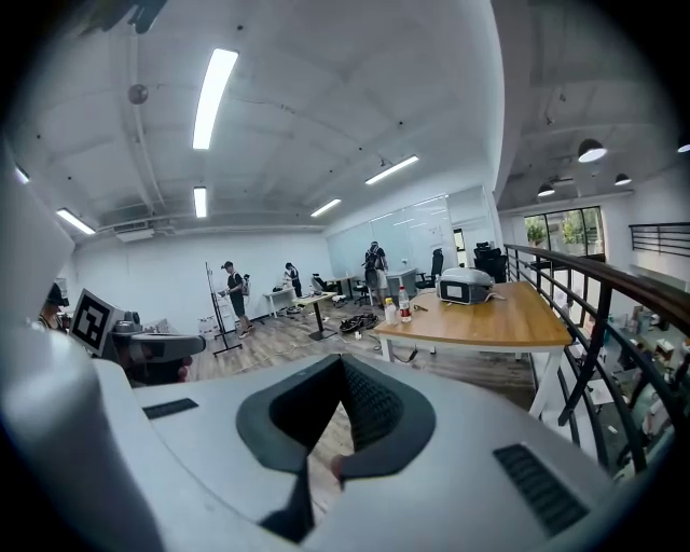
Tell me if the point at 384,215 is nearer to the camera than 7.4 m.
Yes.

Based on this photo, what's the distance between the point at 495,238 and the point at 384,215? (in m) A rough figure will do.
2.9 m.

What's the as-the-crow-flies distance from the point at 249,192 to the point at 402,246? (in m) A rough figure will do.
4.5 m.

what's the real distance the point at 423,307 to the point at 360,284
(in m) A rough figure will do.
3.7 m.

